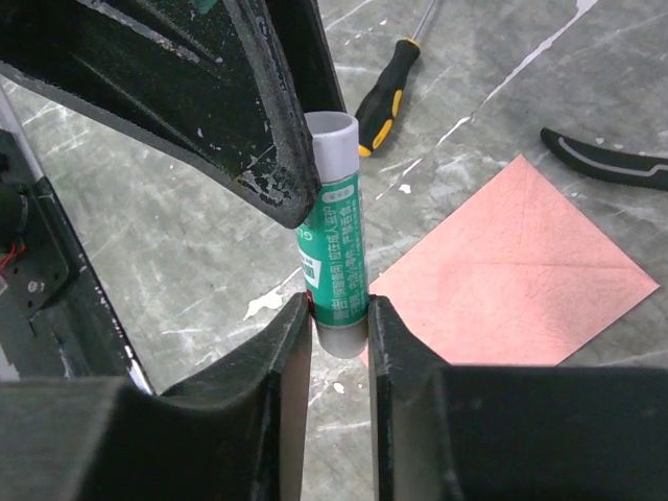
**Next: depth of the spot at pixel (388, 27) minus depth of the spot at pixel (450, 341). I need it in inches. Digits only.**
1.9

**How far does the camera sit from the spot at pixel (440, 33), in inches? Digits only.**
12.3

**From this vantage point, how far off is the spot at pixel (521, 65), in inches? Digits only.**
11.3

